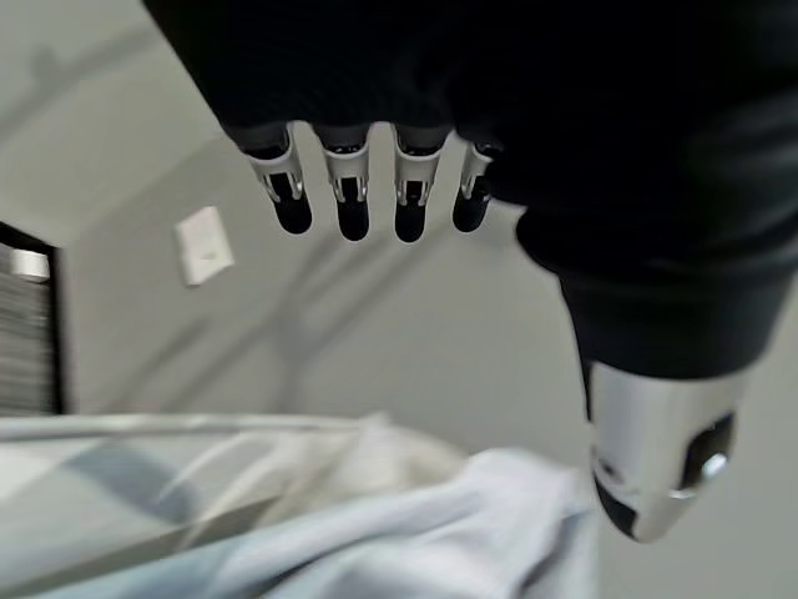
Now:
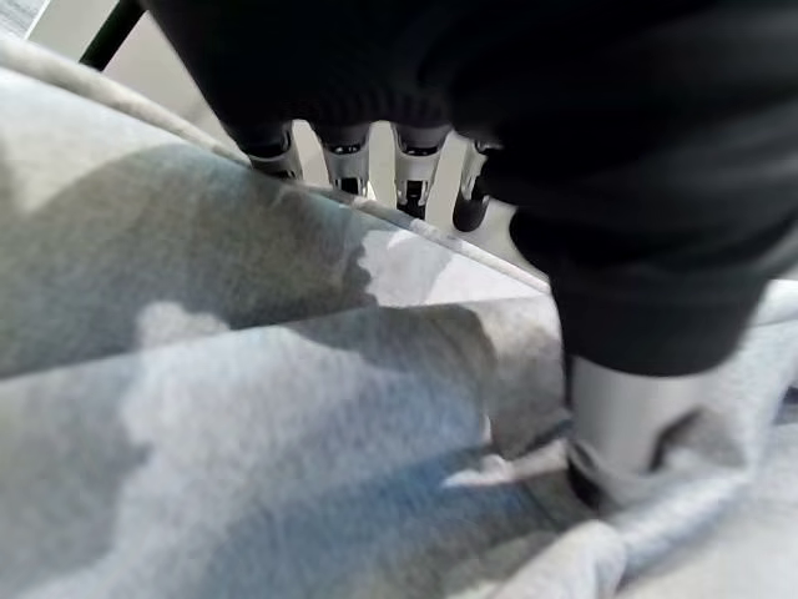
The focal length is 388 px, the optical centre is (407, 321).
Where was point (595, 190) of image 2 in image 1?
on the gripper
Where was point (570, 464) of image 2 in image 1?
on the gripper
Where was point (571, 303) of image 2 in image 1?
on the gripper
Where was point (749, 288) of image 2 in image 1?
on the gripper
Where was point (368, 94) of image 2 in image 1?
on the gripper
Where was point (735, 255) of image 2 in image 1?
on the gripper
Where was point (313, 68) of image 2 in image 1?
on the gripper
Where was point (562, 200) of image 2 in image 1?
on the gripper
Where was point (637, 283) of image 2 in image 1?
on the gripper
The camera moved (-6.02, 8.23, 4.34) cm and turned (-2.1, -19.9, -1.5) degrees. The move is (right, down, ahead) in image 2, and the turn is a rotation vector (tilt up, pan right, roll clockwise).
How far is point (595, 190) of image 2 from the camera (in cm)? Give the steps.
In image 1: it moves with the camera, so can't triangulate
Estimated depth ≈ 5.9 cm
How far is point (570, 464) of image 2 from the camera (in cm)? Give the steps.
In image 1: it moves with the camera, so can't triangulate
Estimated depth ≈ 10.2 cm
